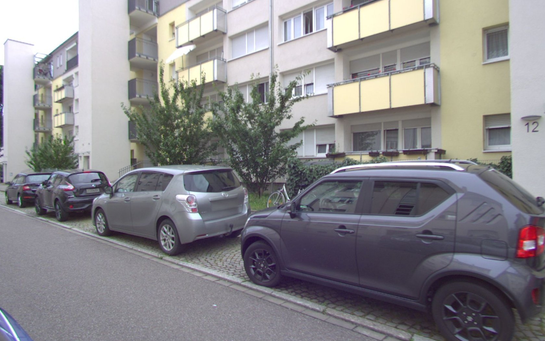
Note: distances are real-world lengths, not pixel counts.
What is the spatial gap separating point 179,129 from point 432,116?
1246cm

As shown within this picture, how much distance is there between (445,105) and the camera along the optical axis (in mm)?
11203

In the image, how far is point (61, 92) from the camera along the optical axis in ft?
112

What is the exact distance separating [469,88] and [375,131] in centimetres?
387

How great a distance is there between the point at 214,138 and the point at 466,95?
13.5 m

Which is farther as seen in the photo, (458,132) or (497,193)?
(458,132)

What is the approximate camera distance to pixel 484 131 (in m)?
10.6

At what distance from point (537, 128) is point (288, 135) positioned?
8008 mm

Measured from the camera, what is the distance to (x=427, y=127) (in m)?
12.5

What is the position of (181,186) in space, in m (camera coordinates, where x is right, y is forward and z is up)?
(-1.62, 5.75, -0.28)

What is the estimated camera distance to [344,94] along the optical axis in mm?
12725

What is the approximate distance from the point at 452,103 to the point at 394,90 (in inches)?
75.5

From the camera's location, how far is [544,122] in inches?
253

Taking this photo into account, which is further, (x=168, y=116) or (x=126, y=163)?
(x=126, y=163)

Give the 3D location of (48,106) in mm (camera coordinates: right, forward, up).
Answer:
(-26976, 38328, 7493)

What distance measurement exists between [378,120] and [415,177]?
10.7 m

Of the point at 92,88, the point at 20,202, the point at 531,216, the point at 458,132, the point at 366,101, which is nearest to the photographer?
the point at 531,216

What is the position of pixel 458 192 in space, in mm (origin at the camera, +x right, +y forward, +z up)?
(1643, 2919, -190)

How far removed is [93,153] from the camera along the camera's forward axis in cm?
2083

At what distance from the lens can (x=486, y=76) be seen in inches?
410

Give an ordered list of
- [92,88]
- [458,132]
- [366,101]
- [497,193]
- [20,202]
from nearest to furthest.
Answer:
[497,193] → [458,132] → [366,101] → [20,202] → [92,88]

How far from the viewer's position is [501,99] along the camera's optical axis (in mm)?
10190

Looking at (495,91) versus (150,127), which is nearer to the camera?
(495,91)
